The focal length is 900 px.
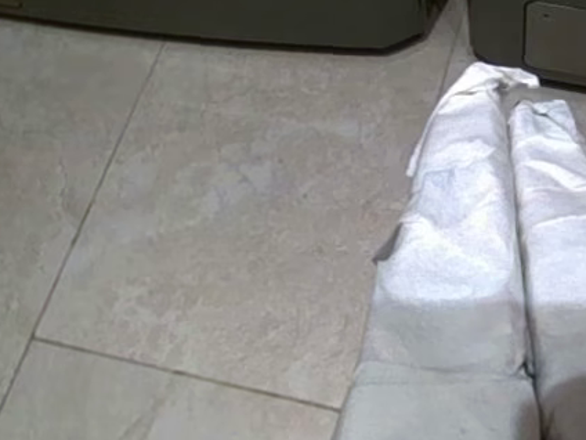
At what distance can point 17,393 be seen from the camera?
1.095m

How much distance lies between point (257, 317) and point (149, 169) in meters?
0.260

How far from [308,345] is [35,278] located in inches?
14.30

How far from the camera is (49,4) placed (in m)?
1.262

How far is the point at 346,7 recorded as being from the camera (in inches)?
41.26

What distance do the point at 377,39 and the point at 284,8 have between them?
0.118m

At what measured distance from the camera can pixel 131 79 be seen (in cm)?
125.4

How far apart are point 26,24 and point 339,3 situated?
1.742 ft

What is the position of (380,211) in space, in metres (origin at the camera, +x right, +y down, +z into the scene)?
(0.101, -0.011, 1.044)

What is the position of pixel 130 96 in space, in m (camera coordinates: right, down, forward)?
(-0.212, -0.166, 1.239)

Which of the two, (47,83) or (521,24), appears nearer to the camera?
(521,24)

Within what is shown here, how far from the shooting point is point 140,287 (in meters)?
1.106

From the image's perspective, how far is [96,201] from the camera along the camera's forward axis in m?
1.181

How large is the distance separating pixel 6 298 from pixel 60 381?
0.140 meters

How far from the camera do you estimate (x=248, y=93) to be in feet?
3.889

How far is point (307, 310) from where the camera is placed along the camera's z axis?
1028 mm

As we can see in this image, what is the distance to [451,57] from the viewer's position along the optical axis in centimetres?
110.9

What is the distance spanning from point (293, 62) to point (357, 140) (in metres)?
0.155

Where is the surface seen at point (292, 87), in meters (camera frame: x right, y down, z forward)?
(0.000, -0.170, 1.169)
